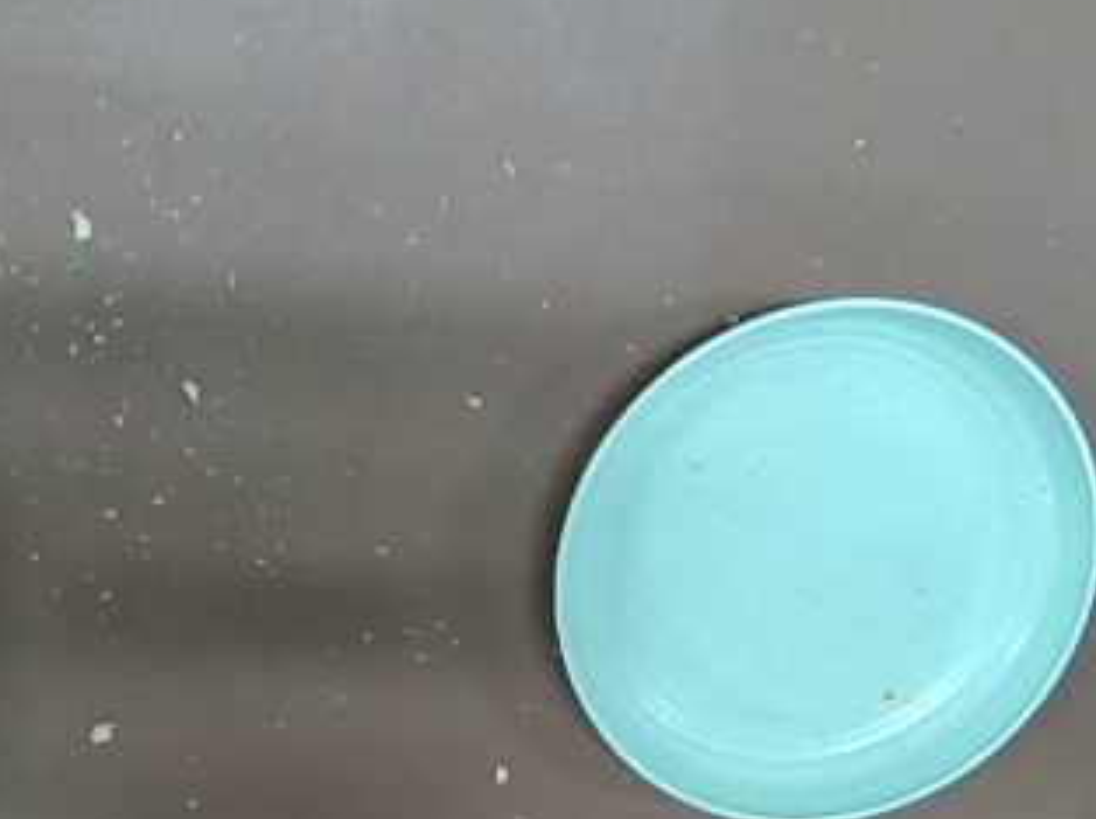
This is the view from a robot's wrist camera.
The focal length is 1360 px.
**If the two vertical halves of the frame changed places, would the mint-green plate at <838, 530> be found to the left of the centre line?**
yes

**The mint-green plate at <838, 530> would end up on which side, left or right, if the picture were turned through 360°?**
right

